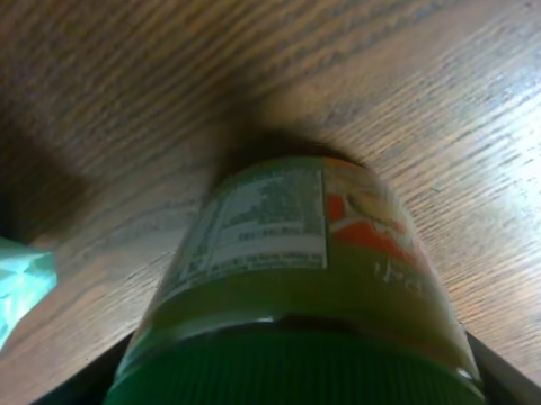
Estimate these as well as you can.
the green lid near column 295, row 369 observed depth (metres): 0.050
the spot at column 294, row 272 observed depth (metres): 0.062
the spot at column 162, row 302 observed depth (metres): 0.071
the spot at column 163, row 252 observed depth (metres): 0.123
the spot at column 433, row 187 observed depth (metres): 0.101
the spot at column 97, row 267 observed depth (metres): 0.129
